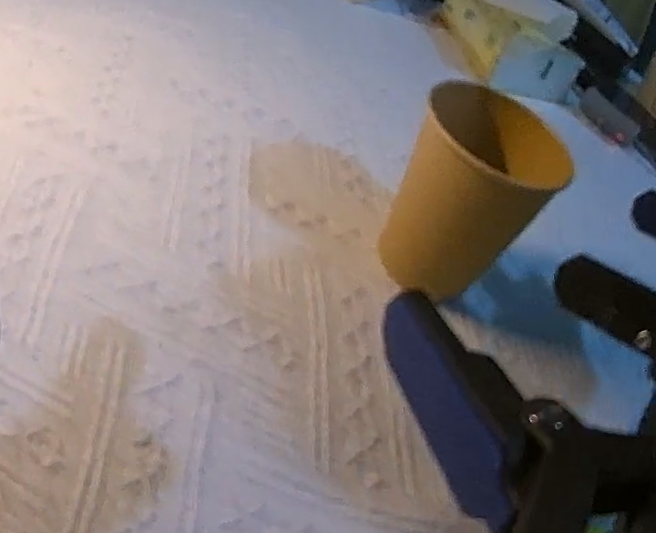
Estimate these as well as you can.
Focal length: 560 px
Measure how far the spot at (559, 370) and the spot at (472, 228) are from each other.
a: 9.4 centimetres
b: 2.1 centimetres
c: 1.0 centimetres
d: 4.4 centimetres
a
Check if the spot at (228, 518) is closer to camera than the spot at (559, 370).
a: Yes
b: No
a
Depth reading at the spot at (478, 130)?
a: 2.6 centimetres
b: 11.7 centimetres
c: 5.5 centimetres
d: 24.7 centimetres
d
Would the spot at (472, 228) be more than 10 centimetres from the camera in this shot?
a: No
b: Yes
b
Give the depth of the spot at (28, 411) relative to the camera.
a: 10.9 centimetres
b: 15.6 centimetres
b
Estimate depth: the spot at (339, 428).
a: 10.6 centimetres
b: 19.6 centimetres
b
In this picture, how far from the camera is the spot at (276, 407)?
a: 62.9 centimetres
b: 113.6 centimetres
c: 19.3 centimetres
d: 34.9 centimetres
c
